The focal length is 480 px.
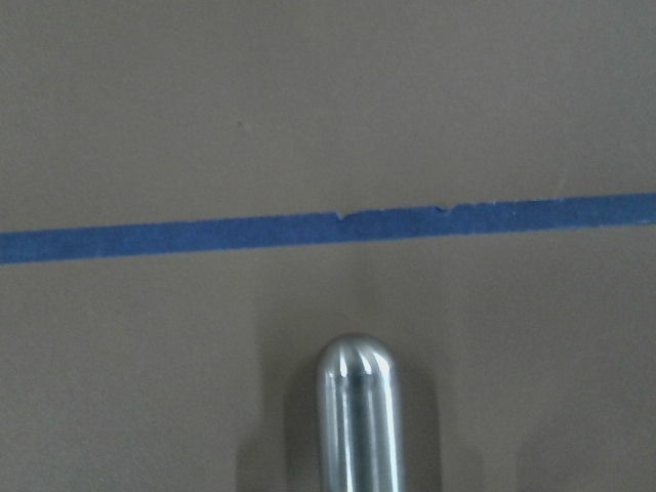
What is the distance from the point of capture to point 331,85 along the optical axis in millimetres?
146

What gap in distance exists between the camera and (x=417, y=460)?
0.493ft

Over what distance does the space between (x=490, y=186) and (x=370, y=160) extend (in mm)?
38

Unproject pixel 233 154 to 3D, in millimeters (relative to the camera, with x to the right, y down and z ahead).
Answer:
(-29, -29, 147)

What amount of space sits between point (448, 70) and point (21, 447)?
0.178 metres

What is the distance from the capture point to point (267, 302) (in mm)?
148

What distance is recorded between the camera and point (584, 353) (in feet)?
0.493

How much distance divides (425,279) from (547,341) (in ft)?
0.143

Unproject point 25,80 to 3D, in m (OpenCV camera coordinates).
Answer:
(-0.092, -0.051, 0.145)

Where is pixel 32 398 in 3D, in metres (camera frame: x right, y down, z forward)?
(-0.092, 0.047, 0.148)

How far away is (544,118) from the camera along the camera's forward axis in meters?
0.148

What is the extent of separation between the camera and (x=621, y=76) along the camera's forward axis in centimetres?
14.8

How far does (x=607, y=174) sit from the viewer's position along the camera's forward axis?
14.9 cm

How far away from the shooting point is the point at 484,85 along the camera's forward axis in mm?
147

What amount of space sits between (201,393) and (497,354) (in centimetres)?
9.4

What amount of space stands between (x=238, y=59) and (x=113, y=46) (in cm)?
3.8

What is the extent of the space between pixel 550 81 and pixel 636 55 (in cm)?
2.8

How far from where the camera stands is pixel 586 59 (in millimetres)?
148
